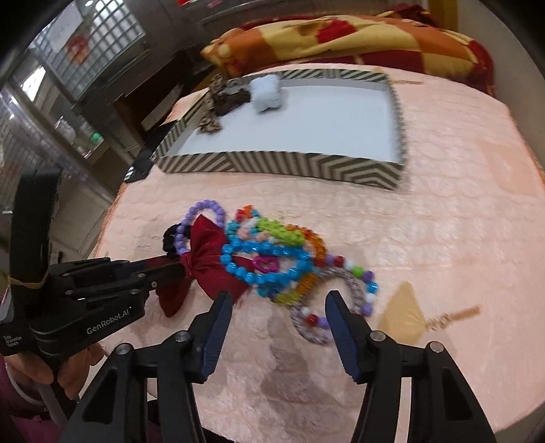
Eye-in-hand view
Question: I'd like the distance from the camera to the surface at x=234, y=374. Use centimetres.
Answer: Approximately 14.9 cm.

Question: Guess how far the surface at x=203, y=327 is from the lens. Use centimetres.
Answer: Approximately 8.3 cm.

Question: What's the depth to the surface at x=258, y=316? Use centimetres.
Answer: Approximately 16.5 cm.

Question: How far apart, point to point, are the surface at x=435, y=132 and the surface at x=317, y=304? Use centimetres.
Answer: Approximately 27.3 cm.

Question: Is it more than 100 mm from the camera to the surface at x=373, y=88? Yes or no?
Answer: Yes.

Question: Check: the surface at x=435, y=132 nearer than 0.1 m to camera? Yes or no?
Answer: No.

